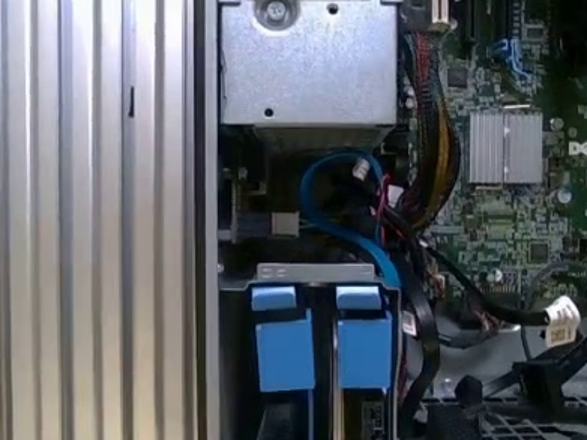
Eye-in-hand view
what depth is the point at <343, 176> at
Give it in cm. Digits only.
29.7

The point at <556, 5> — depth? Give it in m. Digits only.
0.351

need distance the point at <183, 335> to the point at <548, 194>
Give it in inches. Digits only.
9.6

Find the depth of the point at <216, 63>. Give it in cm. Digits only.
21.2

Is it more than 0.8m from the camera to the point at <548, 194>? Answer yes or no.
No

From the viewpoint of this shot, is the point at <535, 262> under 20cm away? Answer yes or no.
No

